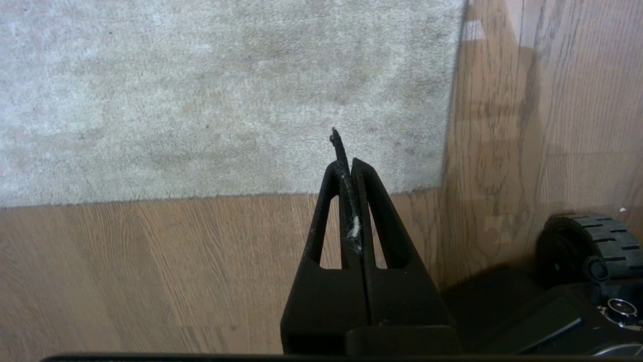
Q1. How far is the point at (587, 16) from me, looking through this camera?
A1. 39.3 cm

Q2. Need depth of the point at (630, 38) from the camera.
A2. 40.1 cm

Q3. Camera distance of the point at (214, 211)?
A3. 52.3 cm

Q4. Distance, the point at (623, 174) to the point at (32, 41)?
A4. 84.4 cm

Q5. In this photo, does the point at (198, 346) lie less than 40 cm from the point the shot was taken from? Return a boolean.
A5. false

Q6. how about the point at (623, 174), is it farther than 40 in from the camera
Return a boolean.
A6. false

